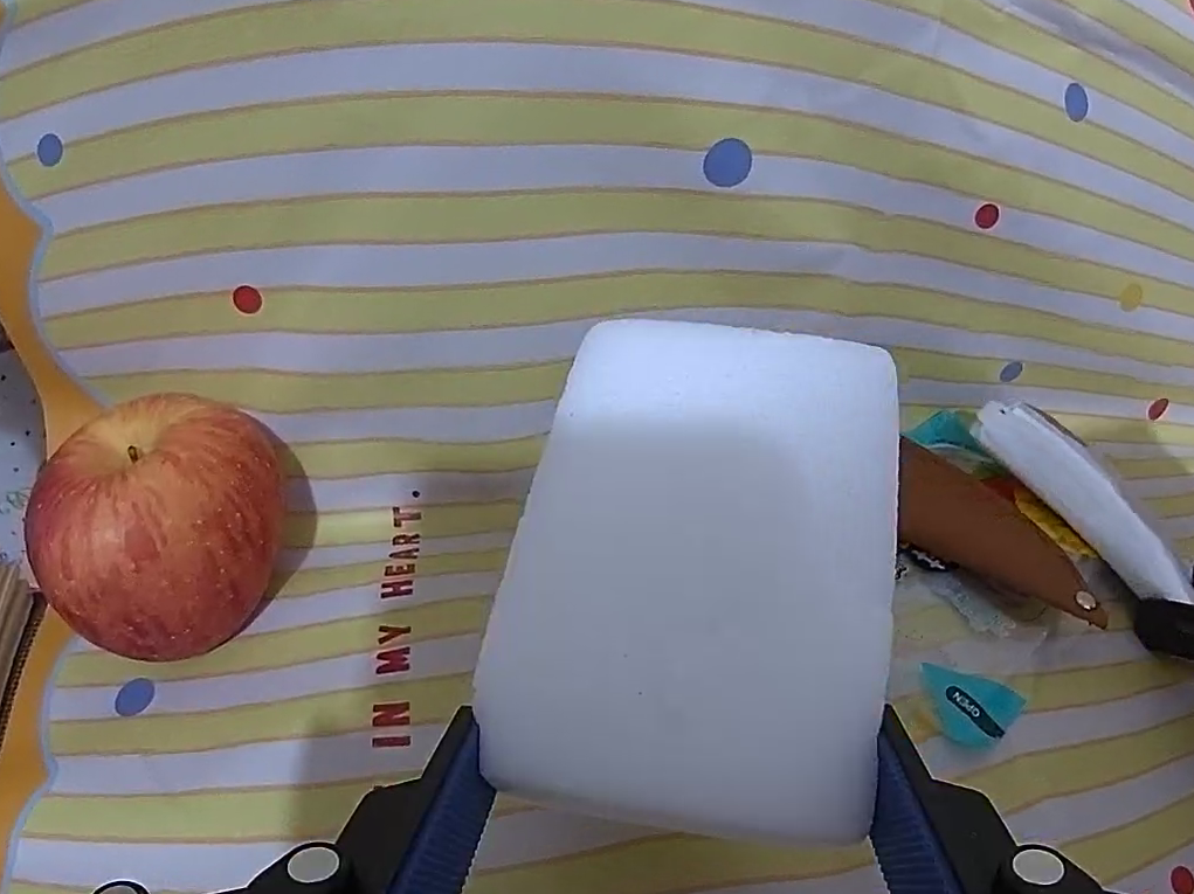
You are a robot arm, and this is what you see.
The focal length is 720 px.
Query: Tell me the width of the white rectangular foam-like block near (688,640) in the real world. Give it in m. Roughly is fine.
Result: about 0.06m
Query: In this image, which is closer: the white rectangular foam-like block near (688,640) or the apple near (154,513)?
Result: the white rectangular foam-like block
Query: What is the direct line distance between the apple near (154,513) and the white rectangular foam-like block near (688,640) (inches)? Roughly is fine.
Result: about 5in
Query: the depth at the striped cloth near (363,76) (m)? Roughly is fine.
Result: about 0.14m
